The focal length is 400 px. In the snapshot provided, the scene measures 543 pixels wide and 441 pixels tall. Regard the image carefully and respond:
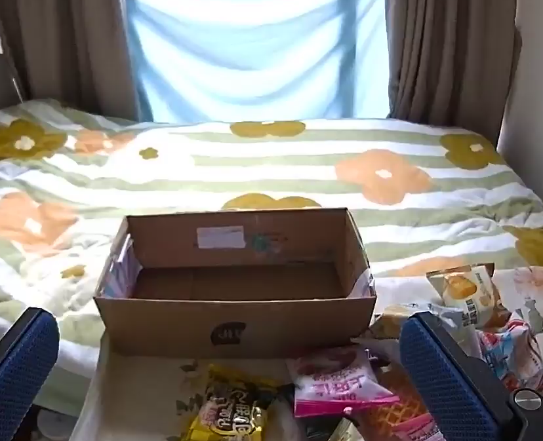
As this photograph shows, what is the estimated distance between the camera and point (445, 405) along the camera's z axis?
8.9 centimetres

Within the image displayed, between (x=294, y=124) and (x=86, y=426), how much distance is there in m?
1.26

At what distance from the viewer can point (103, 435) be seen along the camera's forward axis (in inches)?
15.04

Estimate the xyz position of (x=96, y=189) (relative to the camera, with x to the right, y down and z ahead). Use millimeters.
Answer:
(-526, -92, 1140)

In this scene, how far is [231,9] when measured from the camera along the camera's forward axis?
1.51 m

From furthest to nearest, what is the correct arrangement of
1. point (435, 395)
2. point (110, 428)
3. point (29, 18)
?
point (29, 18)
point (110, 428)
point (435, 395)

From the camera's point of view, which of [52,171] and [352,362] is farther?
[52,171]

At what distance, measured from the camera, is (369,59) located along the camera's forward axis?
5.330ft

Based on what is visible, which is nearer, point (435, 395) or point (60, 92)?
point (435, 395)

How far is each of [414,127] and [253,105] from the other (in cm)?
70.9

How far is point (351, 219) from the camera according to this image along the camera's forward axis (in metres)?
0.55

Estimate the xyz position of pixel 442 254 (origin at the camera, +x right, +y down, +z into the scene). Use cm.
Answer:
(38.7, 7.9, 85.2)

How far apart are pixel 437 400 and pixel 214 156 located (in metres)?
1.24

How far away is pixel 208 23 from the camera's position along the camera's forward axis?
5.046 ft

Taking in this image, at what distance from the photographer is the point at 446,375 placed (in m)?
0.09

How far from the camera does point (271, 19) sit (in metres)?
1.54

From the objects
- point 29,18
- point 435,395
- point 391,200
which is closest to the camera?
point 435,395

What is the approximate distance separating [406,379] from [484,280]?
7.23 inches

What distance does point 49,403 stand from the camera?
2.535 ft

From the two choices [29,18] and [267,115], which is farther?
[267,115]

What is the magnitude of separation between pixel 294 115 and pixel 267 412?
1528mm

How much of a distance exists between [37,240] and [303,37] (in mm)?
1295

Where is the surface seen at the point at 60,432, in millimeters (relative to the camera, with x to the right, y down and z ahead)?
(-536, 573, 852)
